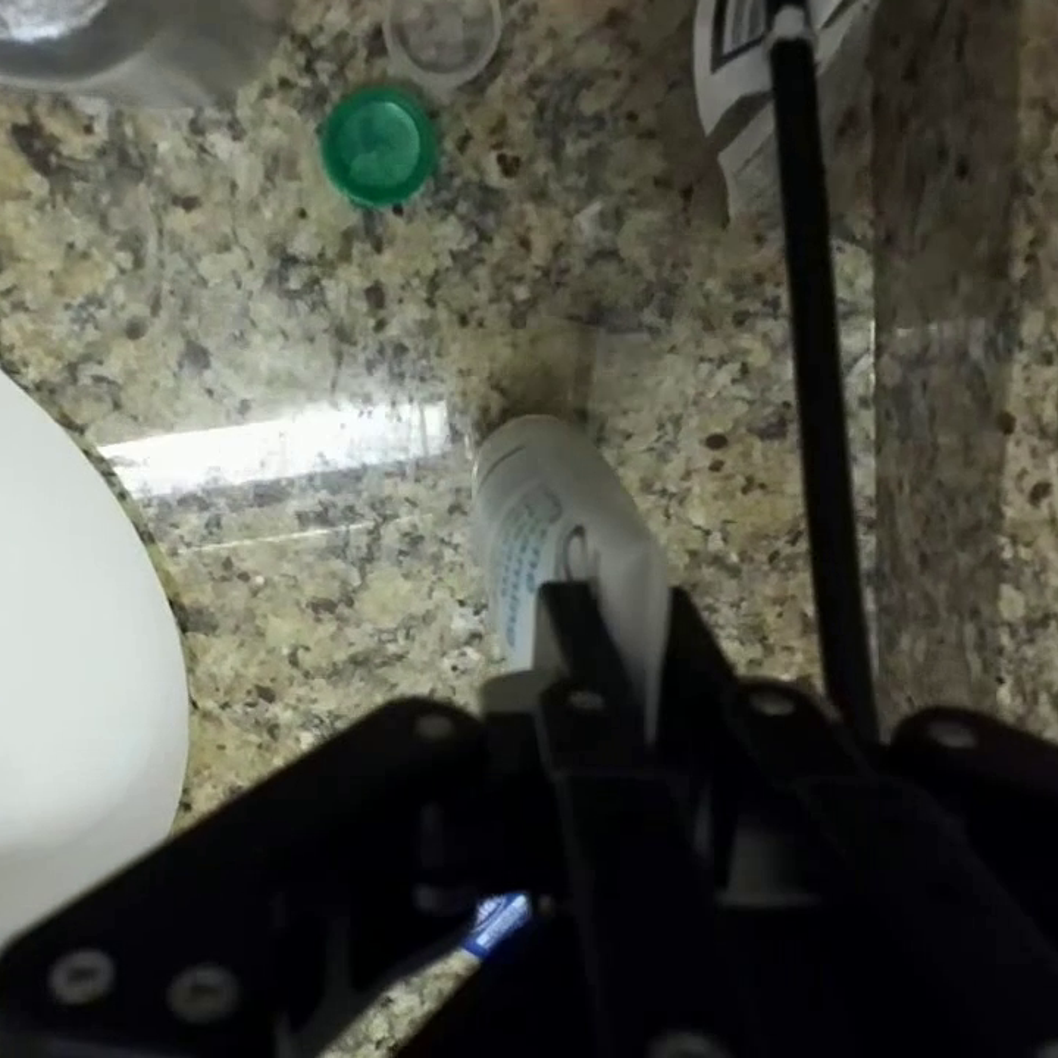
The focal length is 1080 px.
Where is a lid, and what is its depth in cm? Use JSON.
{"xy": [376, 130], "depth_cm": 29.6}
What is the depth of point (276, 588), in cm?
34.6
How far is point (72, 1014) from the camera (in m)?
0.080
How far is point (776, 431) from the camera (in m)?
0.329
